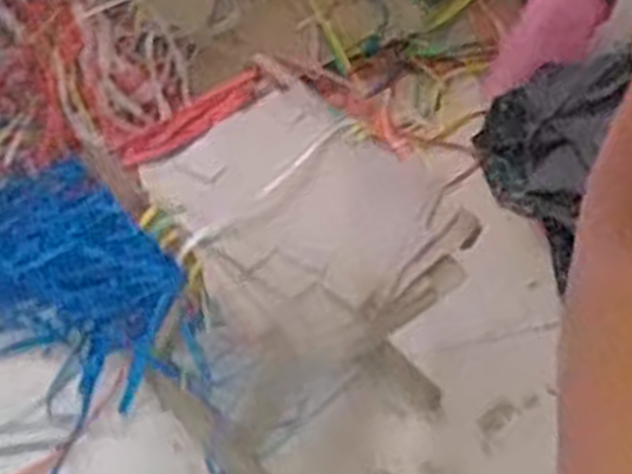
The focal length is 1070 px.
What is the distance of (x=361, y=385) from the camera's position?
47.72 inches

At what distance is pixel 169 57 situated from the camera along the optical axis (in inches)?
57.16

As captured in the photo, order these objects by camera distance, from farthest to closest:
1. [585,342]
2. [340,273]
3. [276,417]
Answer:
[276,417]
[340,273]
[585,342]

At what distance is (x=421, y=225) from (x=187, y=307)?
32.8cm

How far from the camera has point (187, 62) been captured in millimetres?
1464

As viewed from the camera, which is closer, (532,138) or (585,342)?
(585,342)

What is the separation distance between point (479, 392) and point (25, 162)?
62.3cm

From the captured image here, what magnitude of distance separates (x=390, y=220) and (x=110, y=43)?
1.997 ft

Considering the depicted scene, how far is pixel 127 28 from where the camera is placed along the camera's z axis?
4.737ft

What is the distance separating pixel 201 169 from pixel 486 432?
1.487 ft

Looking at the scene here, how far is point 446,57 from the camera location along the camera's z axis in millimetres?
1540

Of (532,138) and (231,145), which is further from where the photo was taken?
(532,138)

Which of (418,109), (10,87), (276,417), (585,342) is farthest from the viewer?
(418,109)

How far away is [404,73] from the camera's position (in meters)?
1.523

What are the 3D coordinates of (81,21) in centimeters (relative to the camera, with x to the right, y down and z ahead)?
(-31.0, -28.5, 139.8)

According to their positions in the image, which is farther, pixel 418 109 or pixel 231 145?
pixel 418 109

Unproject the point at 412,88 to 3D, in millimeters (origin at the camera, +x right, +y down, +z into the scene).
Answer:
(134, -207, 1511)

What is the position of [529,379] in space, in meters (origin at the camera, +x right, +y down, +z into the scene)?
(0.243, 0.163, 1.257)

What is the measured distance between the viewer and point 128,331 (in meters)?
1.203

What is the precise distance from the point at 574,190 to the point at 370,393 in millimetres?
368

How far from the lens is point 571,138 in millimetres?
1371

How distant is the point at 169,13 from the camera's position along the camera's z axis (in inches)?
58.51

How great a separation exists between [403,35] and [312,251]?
0.689 meters
